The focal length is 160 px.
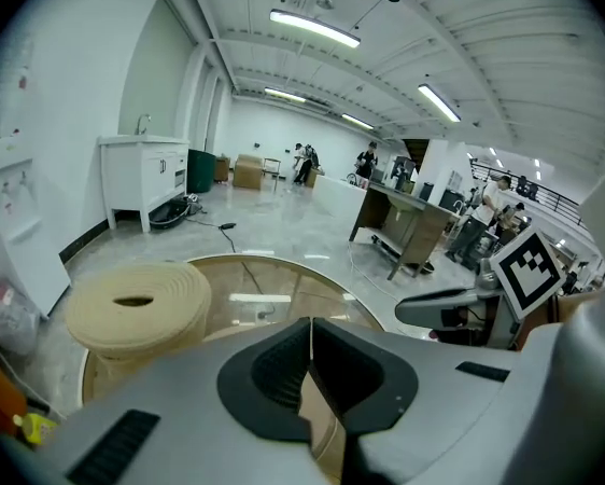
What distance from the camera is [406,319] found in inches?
6.87

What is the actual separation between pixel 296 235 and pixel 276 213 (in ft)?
2.143

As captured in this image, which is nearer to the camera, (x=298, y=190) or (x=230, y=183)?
(x=230, y=183)

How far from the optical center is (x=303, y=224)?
215.5 centimetres

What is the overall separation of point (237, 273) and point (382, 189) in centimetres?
159.1

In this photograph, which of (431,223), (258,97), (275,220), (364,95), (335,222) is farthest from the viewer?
(258,97)

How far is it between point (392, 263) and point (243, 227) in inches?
67.63

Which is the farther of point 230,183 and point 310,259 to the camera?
point 230,183

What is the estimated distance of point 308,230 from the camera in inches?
80.01

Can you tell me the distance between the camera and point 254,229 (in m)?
1.701

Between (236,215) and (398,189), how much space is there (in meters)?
1.832

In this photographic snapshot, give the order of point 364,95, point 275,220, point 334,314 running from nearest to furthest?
point 334,314 < point 275,220 < point 364,95

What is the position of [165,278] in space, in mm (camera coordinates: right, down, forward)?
(-209, 55, 205)

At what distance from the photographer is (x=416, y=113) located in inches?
109.02

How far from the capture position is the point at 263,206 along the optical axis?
8.061ft

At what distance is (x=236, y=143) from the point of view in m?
4.890

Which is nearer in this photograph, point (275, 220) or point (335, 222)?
point (275, 220)

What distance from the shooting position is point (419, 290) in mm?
1363

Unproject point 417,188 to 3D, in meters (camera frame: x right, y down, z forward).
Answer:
(3.569, -1.711, 4.296)

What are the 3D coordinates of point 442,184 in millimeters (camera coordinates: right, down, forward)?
(3680, -1527, 3322)

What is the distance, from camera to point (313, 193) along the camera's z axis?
393.1 cm

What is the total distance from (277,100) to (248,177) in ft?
10.933

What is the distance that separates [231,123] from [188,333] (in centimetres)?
638.1
